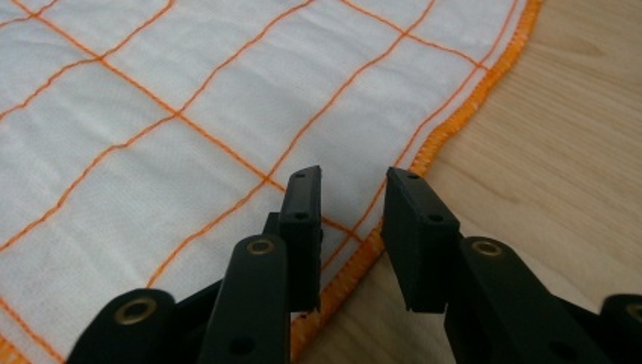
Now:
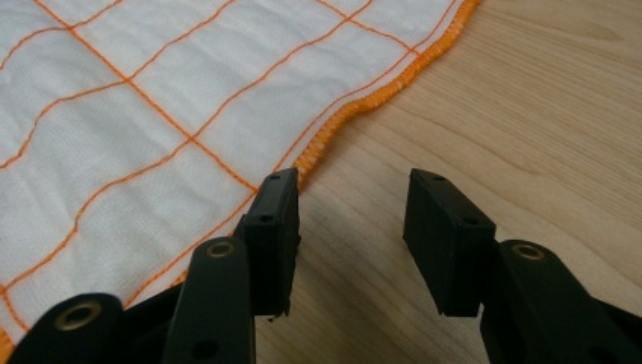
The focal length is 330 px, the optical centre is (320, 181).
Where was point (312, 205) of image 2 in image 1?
hidden
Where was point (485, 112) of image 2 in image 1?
[465, 134]
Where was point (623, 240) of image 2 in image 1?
[605, 274]
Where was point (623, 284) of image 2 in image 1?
hidden
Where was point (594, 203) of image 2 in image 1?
[576, 234]
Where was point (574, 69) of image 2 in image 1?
[557, 86]
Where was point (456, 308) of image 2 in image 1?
on the gripper
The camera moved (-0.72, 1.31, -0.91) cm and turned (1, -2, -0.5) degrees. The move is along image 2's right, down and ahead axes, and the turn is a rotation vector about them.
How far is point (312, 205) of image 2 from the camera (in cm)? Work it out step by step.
In image 1: hidden, so can't triangulate
Depth by eye ≈ 12.0 cm
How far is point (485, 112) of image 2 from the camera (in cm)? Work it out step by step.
In image 1: (465, 134)
Lens distortion: small
Without the rotation = (465, 134) rotated by (-1, 2, 0.5) degrees = (479, 140)
Shift in y = 140 - 112 = 28 px
Pixels from centre = 140 - 181 = -41 px
Depth = (focal length * move down - pixels from centre * move ahead) / shift = (330 * 1.31 - (-41) * (-0.91)) / 28 = (432.3 - 37.31) / 28 = 394.99 / 28 = 14.1 cm
